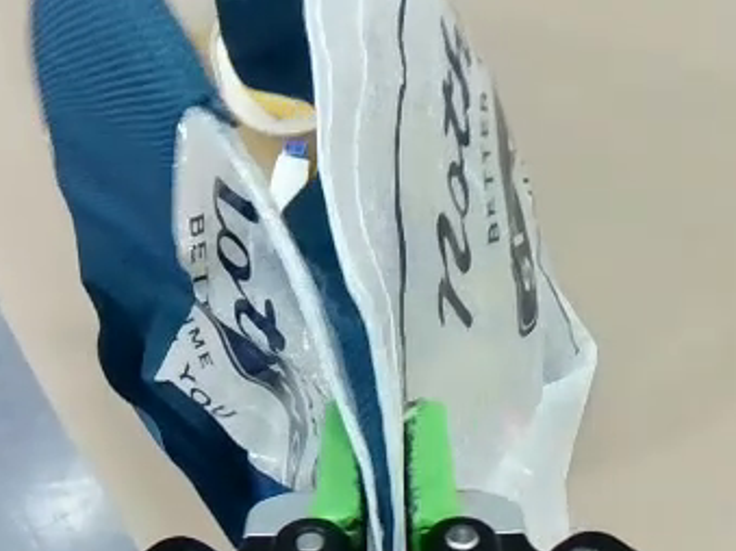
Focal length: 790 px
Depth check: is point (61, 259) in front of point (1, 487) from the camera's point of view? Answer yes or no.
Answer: yes
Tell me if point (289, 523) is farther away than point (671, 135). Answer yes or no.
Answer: no
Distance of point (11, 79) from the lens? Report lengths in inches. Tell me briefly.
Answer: Approximately 15.4 inches.
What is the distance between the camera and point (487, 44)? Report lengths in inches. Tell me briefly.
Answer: 15.1 inches from the camera.
